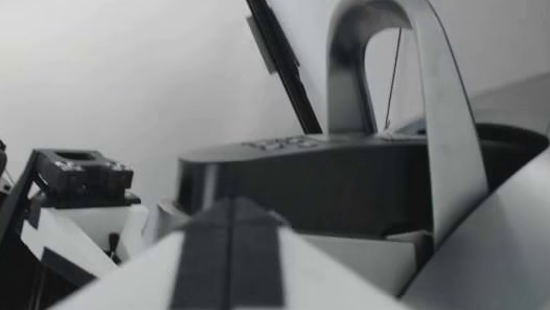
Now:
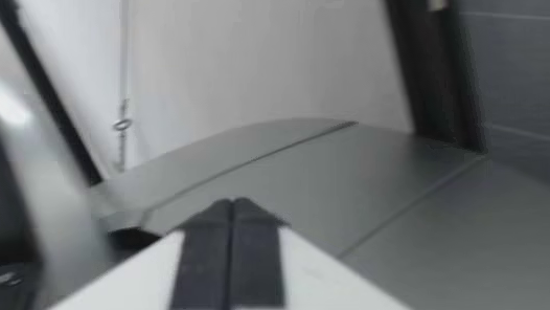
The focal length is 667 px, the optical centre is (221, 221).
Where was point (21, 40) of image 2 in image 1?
[297, 91]
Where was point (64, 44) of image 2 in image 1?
hidden
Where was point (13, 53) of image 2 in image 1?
[288, 104]
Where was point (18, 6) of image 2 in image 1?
[296, 64]
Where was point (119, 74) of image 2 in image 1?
[382, 103]
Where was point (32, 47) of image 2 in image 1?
[305, 97]
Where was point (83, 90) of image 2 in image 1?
hidden
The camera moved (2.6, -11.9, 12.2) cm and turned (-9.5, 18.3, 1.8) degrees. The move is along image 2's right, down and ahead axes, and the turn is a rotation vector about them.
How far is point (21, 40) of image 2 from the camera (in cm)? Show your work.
Match in image 1: (297, 91)
Lens distortion: small
Without the rotation = (297, 91) rotated by (9.5, -18.3, -1.8) degrees = (73, -32)
Disparity in y = -32 - 40 = -72 px
Pixels from centre = -32 - 221 = -253 px
Depth = (focal length * move down - pixels from centre * move ahead) / disparity = (667 * (-11.9) - (-253) * 12.2) / (-72) = (-7937.3 - (-3086.6)) / (-72) = -4850.7 / (-72) = 67.4 cm
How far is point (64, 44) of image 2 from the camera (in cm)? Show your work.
Match in image 1: hidden, so can't triangulate
Depth by eye ≈ 63.6 cm
